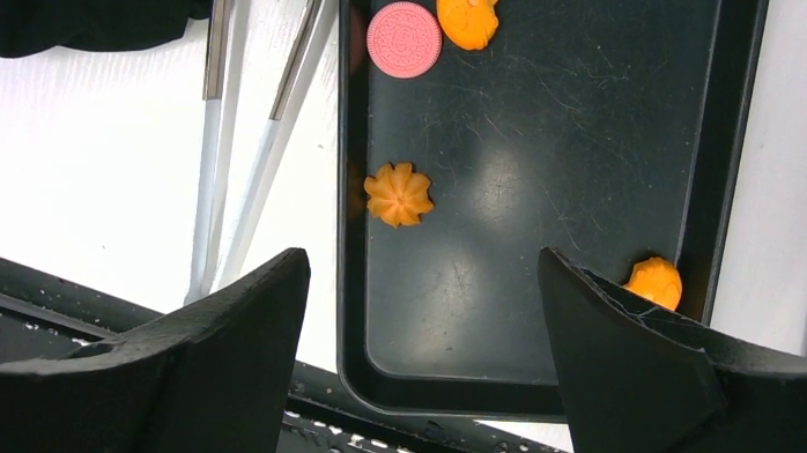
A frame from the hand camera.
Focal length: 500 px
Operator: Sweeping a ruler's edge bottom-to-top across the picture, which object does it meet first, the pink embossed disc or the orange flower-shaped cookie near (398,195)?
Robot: the orange flower-shaped cookie
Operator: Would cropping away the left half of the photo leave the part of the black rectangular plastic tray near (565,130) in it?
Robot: yes
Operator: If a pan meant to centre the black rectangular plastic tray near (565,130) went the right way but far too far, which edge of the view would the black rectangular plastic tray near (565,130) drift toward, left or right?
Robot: left
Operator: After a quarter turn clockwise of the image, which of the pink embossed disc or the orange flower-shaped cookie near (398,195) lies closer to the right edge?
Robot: the pink embossed disc
